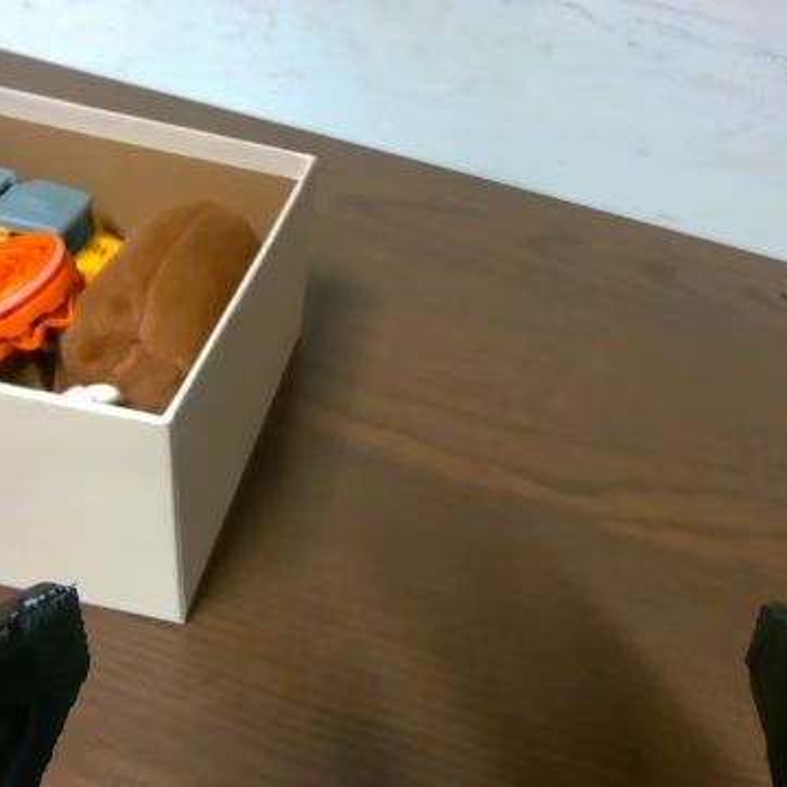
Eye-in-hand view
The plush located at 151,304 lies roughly 20.9 centimetres from the fingertips.
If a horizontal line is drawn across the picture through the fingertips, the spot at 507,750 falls below it.
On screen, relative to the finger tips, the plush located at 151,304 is higher.
